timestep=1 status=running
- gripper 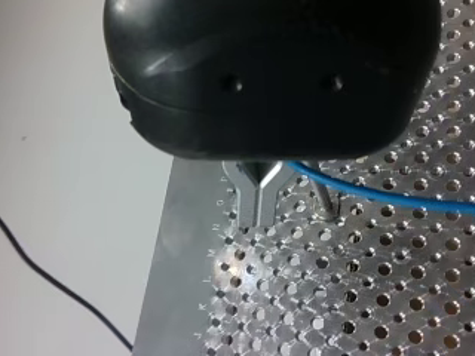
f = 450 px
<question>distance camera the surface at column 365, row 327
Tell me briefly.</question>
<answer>It's about 29.5 centimetres away.</answer>
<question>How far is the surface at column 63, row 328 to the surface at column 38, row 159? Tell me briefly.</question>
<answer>Estimated: 59.3 centimetres.</answer>
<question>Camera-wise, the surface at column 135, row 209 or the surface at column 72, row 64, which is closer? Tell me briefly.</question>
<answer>That would be the surface at column 135, row 209.</answer>
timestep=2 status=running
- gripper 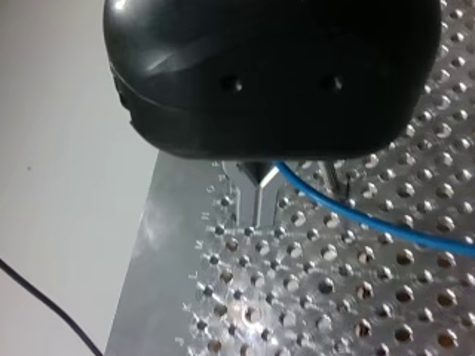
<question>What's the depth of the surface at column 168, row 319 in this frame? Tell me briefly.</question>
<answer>28.0 centimetres or so.</answer>
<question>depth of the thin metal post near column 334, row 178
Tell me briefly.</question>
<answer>I'd estimate 27.0 centimetres.</answer>
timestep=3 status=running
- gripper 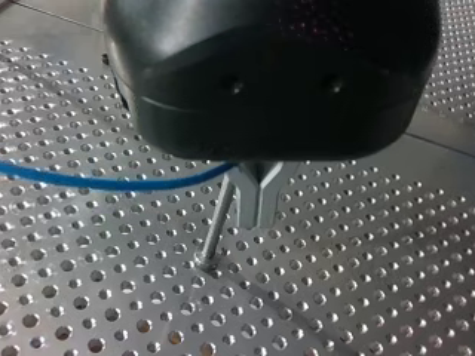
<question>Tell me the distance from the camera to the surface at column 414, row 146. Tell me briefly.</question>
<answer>It's 45.4 centimetres away.</answer>
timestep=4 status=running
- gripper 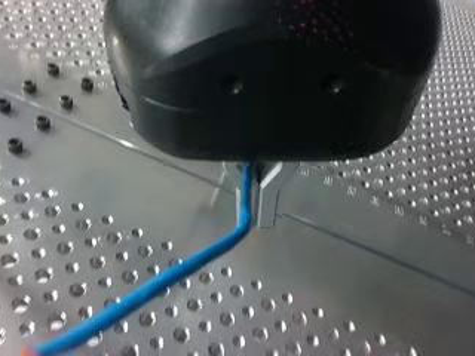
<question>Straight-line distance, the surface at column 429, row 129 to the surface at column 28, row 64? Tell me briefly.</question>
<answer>Approximately 38.6 centimetres.</answer>
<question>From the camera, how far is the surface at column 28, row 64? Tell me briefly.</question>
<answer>Depth: 36.2 centimetres.</answer>
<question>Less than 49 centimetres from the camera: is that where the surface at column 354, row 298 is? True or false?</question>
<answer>true</answer>
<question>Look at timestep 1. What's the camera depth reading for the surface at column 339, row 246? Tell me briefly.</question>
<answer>Close to 31.9 centimetres.</answer>
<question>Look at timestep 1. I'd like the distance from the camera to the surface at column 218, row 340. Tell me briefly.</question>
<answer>32.0 centimetres.</answer>
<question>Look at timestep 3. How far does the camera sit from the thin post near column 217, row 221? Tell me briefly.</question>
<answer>Looks like 27.4 centimetres.</answer>
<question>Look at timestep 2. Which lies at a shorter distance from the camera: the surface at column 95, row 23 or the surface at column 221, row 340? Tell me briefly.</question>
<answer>Closer: the surface at column 221, row 340</answer>
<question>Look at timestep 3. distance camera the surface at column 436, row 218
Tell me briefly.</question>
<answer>38.7 centimetres.</answer>
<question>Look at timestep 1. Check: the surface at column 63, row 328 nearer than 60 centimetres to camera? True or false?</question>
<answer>false</answer>
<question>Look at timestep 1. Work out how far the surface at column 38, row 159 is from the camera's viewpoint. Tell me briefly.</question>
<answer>It's about 141.2 centimetres away.</answer>
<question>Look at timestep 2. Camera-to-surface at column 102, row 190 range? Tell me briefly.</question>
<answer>Its depth is about 131.5 centimetres.</answer>
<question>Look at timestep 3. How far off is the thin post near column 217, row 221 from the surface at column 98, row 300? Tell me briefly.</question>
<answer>Somewhere around 8.6 centimetres.</answer>
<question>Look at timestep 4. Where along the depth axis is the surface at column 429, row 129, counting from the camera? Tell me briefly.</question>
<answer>Approximately 47.6 centimetres.</answer>
